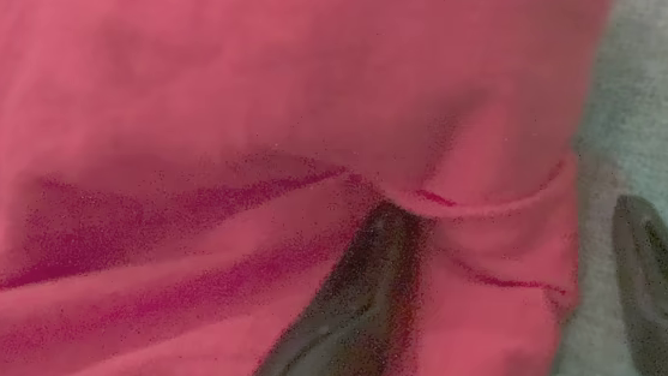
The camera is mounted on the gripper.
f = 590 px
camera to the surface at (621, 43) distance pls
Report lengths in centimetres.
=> 10.3 centimetres
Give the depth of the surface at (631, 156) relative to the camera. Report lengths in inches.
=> 3.6 inches
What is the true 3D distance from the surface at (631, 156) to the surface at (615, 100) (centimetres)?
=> 1.2 centimetres
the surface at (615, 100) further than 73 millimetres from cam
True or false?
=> true
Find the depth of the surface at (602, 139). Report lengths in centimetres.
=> 9.7 centimetres
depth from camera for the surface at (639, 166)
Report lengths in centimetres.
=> 9.1 centimetres
